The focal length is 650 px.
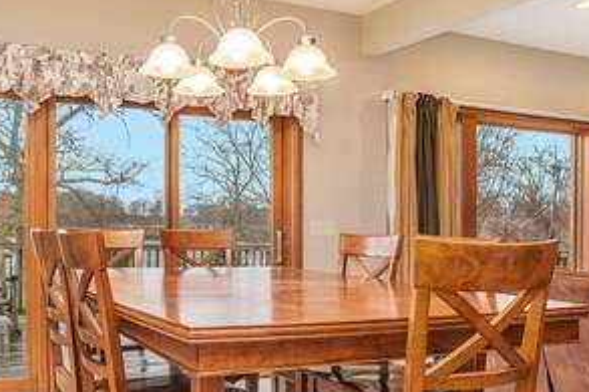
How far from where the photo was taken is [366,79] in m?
5.29

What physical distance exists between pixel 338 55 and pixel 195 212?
1.65 m

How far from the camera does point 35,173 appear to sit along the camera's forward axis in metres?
3.95

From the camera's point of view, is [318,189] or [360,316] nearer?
[360,316]

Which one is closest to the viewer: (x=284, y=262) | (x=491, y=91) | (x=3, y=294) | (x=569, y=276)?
(x=569, y=276)

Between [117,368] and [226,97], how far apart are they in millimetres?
3152

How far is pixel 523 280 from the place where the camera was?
1.39 meters

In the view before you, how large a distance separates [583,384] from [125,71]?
310cm

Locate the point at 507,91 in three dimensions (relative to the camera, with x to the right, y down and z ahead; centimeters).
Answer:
(179, -88, 607)

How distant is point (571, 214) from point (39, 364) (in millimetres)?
5248

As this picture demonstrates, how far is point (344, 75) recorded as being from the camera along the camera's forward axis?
517cm

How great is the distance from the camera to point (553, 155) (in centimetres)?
665

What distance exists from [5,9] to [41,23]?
23 cm

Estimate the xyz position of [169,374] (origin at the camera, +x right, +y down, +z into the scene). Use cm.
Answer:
(-43, 62, 216)

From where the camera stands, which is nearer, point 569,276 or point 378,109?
point 569,276

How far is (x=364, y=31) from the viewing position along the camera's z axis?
17.2 feet

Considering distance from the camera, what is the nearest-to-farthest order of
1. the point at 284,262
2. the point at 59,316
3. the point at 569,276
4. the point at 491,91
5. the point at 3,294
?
the point at 59,316, the point at 569,276, the point at 3,294, the point at 284,262, the point at 491,91

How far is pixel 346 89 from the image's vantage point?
5182 mm

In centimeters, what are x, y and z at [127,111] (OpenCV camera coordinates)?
(-114, -57, 435)

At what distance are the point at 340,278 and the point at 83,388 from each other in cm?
130

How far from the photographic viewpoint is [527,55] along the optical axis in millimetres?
6254

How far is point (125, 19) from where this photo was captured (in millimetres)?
4262

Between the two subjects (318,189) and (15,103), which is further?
(318,189)
